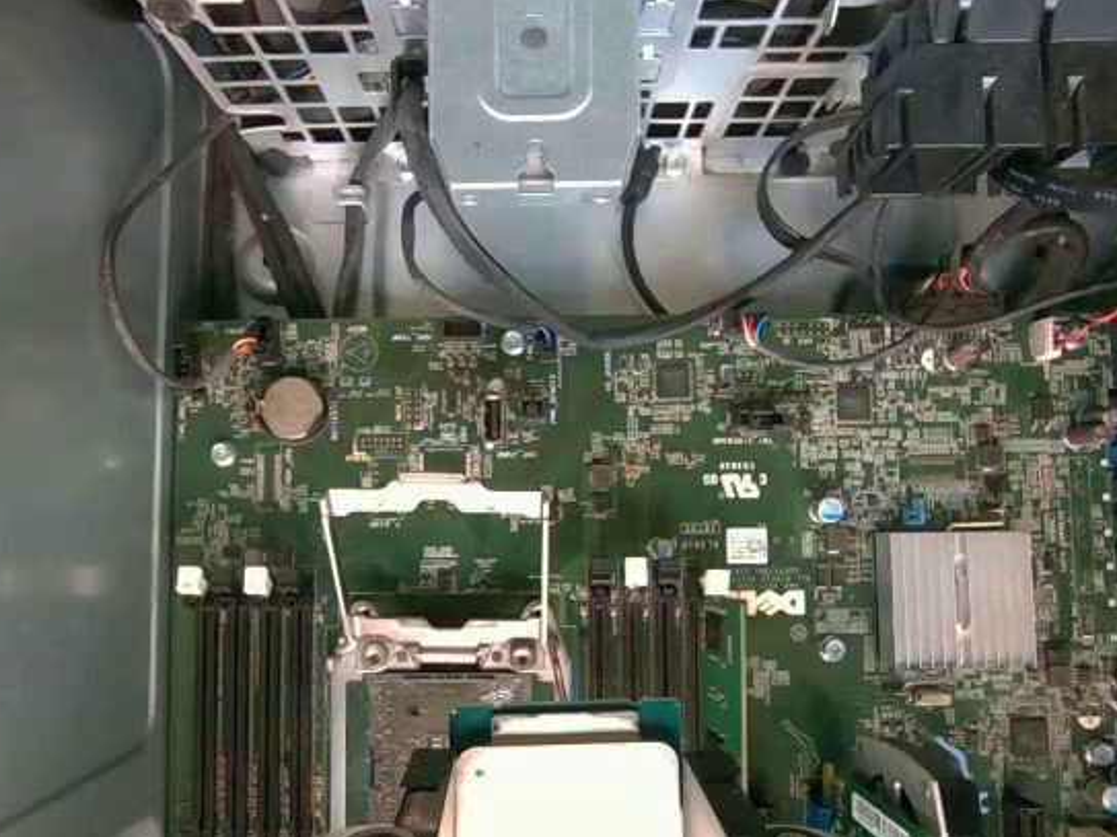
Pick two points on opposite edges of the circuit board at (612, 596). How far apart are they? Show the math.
True span ≈ 28.9 cm
Edge pixels: (186, 589), (1114, 605)
Apparent span = √((1114 − 186)² + (605 − 589)²) = 928 px
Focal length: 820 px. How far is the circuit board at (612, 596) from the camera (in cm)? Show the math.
Distance from the camera = focal length × true span ÷ apparent span = 820 × 28.9 ÷ 928 = 25.5 cm
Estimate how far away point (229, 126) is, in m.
0.266
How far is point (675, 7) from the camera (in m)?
0.204
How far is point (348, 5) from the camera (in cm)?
20.4
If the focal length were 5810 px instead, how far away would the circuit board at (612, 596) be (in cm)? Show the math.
Distance from the camera = focal length × true span ÷ apparent span = 5810 × 28.9 ÷ 928 = 180.9 cm
